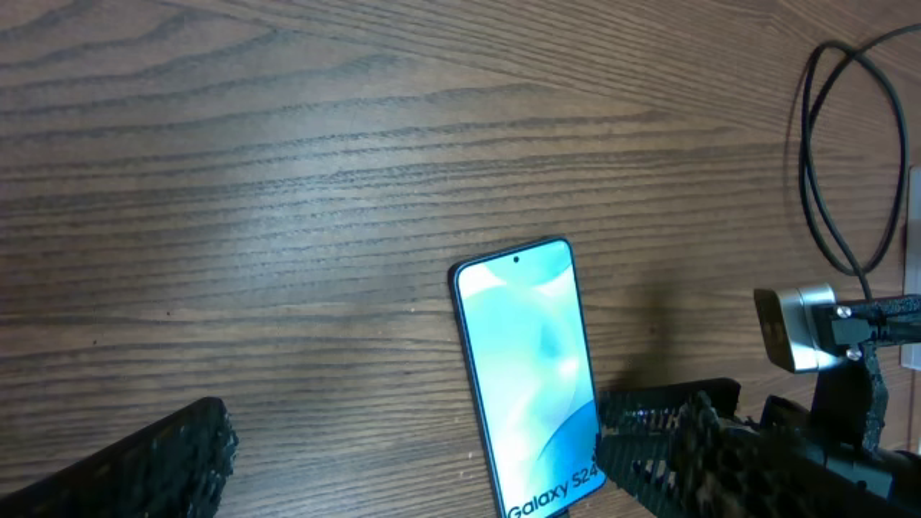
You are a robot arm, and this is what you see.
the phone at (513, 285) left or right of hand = right
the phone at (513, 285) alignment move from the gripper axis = 2.8 cm to the right / 4.9 cm down
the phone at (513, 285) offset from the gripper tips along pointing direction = 14.8 cm
